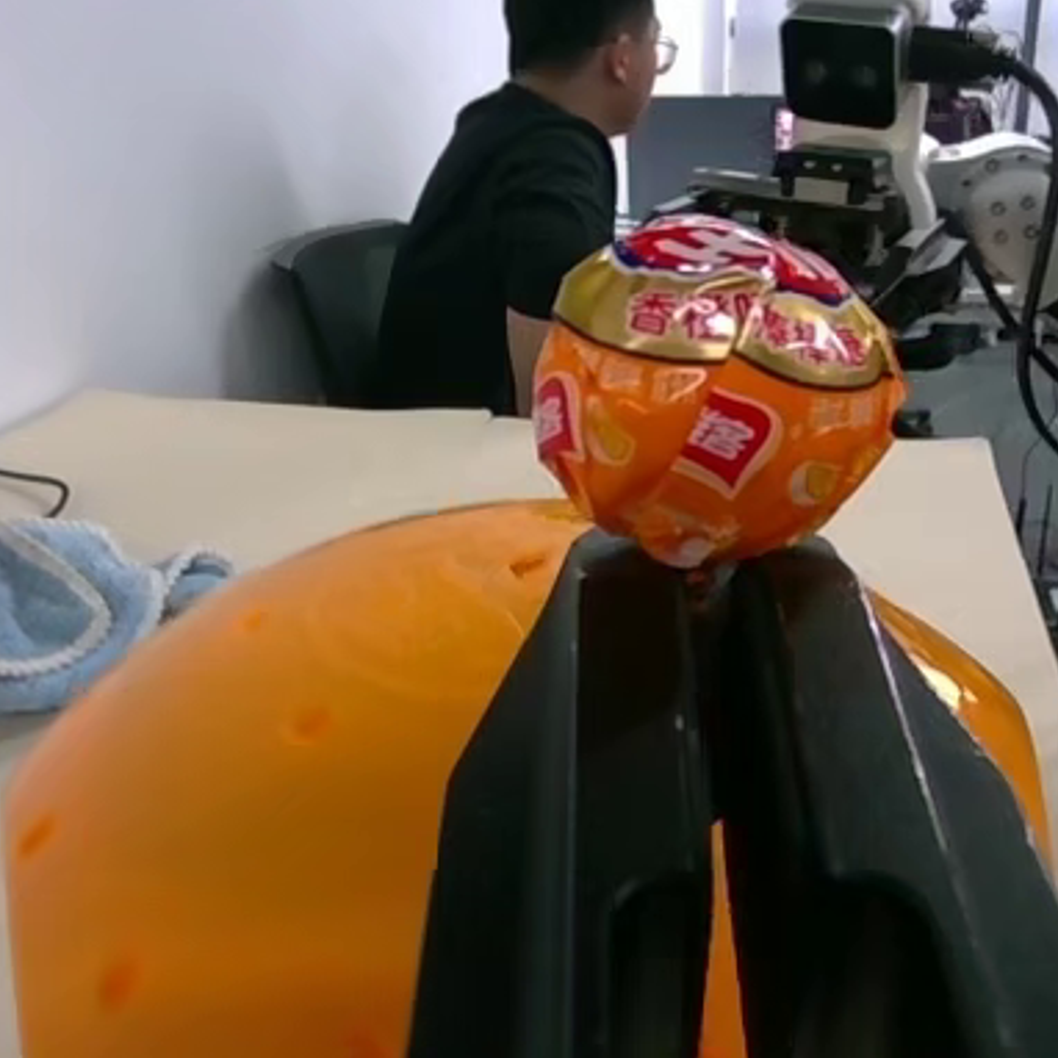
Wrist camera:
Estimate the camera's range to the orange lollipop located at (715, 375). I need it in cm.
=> 7.5 centimeters
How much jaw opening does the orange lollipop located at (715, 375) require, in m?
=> 0.027 meters
